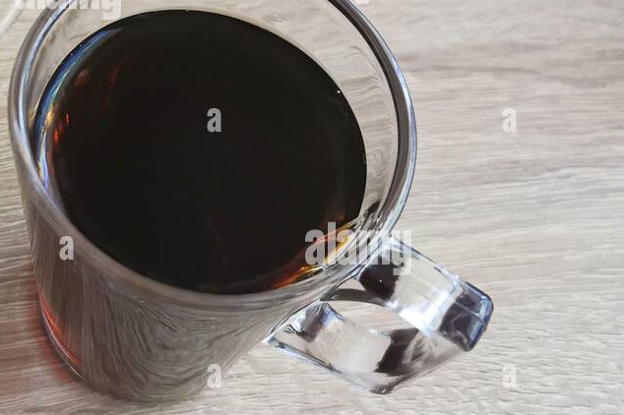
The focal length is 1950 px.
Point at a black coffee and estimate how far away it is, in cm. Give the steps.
Pixel: (201, 150)
Opposite edges: (42, 98), (359, 203)
Size in the image = sqrt((359 - 42)^2 + (203 - 98)^2) = 334 px
Actual size: about 6.8 cm
Depth = focal length * actual size / size in the image = 1950 * 6.8 / 334 = 39.7 cm
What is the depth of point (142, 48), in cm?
40.6
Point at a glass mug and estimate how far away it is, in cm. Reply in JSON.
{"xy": [295, 313], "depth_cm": 37.6}
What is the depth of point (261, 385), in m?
0.419
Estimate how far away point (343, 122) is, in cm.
39.7
